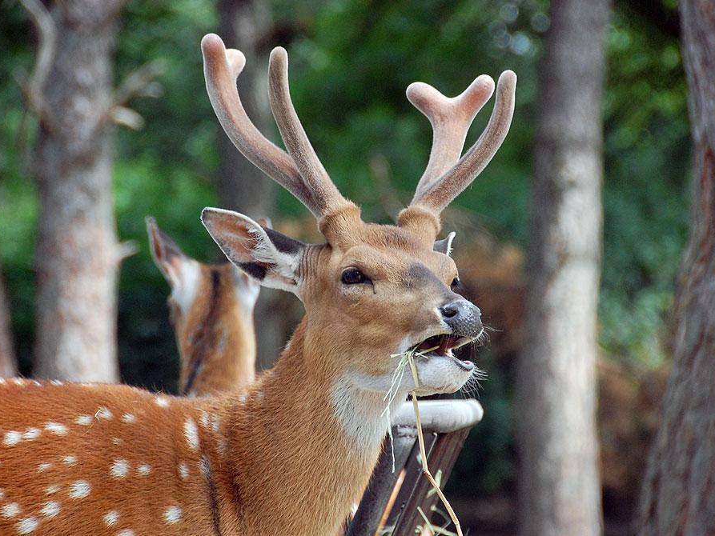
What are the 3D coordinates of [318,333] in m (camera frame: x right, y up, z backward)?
(-0.13, -0.22, -6.43)

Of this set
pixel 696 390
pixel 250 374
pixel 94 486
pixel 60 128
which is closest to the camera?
pixel 94 486

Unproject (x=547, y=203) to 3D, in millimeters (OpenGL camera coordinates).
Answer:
(1659, 564, -16550)

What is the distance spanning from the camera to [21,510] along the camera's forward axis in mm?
5701

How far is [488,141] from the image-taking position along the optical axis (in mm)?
7106

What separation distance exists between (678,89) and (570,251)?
577cm

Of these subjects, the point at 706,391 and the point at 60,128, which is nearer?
the point at 706,391

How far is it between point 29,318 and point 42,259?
23.7 feet

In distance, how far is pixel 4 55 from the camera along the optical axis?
2202 centimetres

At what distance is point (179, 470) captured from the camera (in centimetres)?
612

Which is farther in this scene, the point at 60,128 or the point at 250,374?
the point at 60,128

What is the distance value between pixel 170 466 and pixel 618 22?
15901 mm

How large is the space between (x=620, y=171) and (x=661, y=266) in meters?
1.85

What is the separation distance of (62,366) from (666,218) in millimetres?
11208

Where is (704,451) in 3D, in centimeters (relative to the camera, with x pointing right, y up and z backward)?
(124, -66, -676)

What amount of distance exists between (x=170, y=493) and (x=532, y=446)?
428 inches

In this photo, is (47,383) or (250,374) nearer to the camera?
(47,383)

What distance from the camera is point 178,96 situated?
97.9 ft

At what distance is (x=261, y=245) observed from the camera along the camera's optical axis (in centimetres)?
666

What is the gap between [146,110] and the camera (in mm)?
30290

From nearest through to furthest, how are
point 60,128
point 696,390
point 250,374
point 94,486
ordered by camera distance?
point 94,486
point 696,390
point 250,374
point 60,128

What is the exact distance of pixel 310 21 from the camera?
102 feet

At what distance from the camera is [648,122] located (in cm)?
2382
